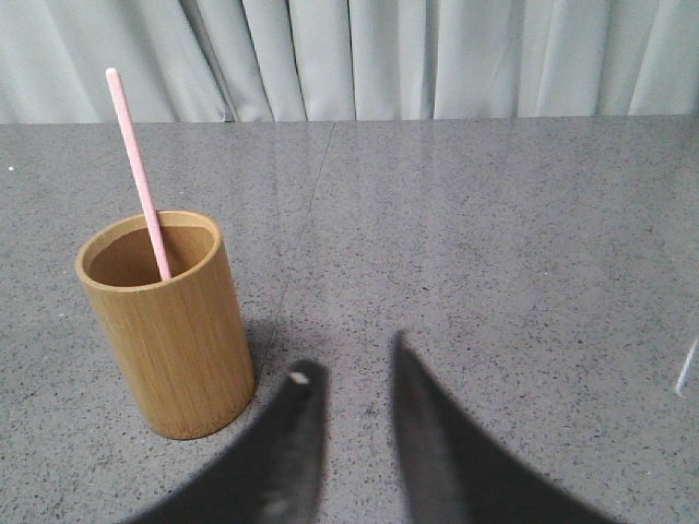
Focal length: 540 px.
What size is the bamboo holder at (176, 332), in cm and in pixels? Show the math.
True size ~ 14.9 cm
Opposite edges: (132, 216), (226, 424)
Size in the image = sqrt((226 - 132)**2 + (424 - 216)**2) = 228 px
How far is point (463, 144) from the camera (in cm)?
68.0
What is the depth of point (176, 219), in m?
0.34
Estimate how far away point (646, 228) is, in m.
0.52
